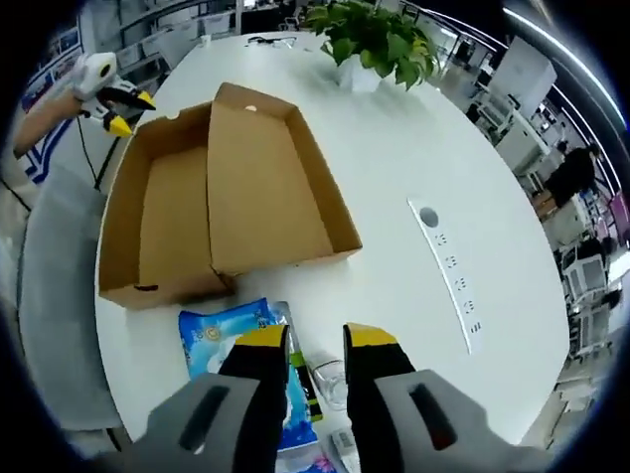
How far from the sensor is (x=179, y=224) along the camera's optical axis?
263 mm

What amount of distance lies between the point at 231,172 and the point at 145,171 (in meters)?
0.222

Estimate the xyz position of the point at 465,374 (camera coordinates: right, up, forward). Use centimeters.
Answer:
(23.5, -21.6, 20.9)

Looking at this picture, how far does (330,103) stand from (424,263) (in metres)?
0.424

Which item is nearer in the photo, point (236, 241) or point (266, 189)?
point (236, 241)

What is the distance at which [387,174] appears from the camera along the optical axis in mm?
354

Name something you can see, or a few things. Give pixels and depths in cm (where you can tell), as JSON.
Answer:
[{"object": "blue soft wipes pack", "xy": [221, 337], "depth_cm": 17.8}, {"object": "grey chair", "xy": [57, 297]}, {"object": "socket strip", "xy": [449, 267], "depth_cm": 28.7}, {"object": "clear glass", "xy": [330, 382]}]

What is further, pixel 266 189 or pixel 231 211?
pixel 266 189

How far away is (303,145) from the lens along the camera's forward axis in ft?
1.045

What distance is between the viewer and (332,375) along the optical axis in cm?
20.7

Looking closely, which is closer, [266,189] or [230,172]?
[230,172]

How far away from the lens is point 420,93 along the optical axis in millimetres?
604

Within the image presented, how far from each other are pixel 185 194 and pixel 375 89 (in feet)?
1.937

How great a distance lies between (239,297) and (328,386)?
152 millimetres

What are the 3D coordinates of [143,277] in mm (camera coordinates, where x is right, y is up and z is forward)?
(-244, -60, 220)

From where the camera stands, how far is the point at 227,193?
8.08 inches

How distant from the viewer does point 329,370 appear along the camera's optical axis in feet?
0.688

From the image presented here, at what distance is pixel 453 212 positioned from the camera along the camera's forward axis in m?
0.340
